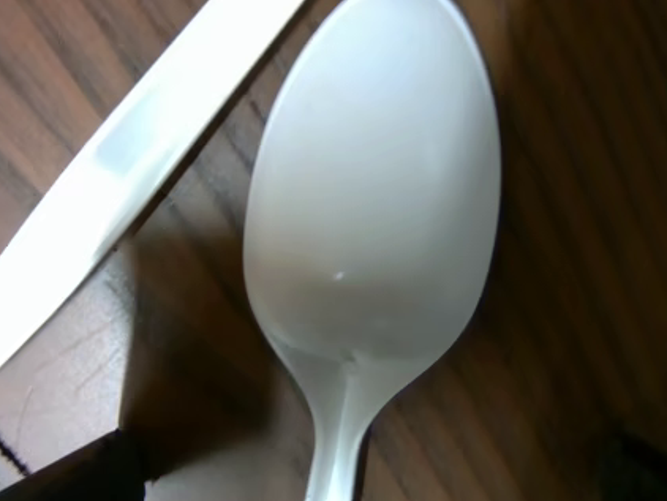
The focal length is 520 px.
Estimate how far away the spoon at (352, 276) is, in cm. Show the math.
Actual span ~ 3.9 cm
Edge pixels: (246, 270), (482, 285)
Apparent span = sqrt((482 - 246)**2 + (285 - 270)**2) = 236 px
Distance = focal length * actual span / apparent span = 520 * 3.9 / 236 = 8.6 cm
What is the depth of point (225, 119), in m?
0.08
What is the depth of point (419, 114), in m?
0.07
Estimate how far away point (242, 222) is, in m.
0.08
